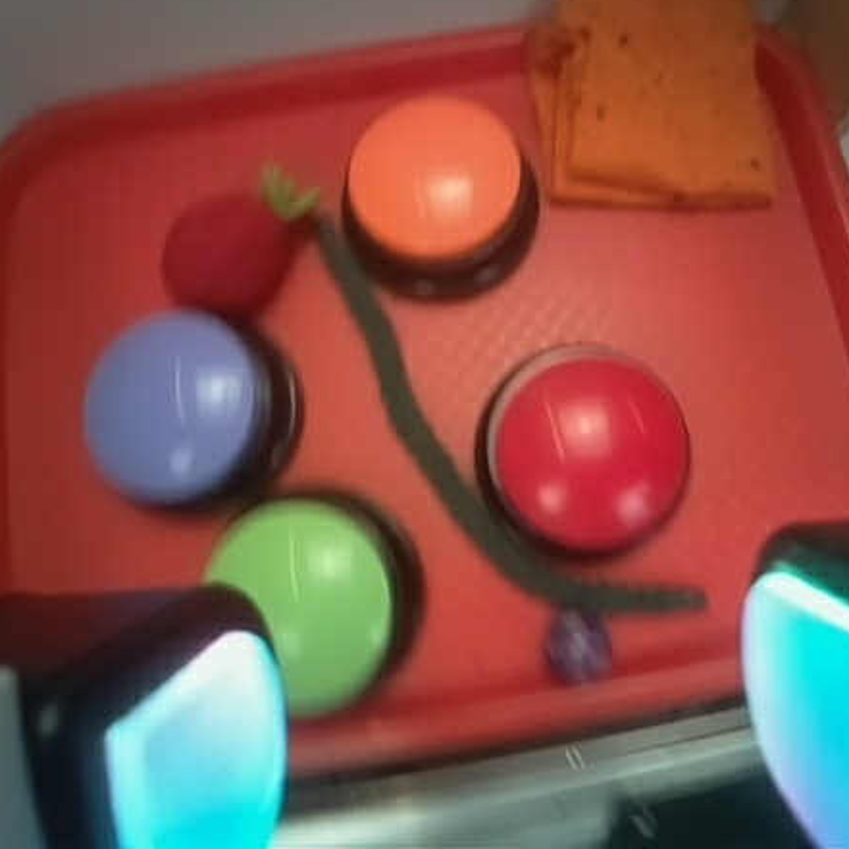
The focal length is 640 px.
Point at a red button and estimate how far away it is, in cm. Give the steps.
Location: (586, 436)
Endpoints: (588, 347), (588, 551)
Size in the image = 551 - 347 = 204 px
Real size: about 7.8 cm
Depth = focal length * real size / size in the image = 640 * 7.8 / 204 = 24.5 cm
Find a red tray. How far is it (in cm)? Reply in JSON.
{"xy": [757, 310], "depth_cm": 27.6}
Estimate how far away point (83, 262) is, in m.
0.281
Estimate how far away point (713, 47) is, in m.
0.281
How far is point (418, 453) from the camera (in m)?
0.258
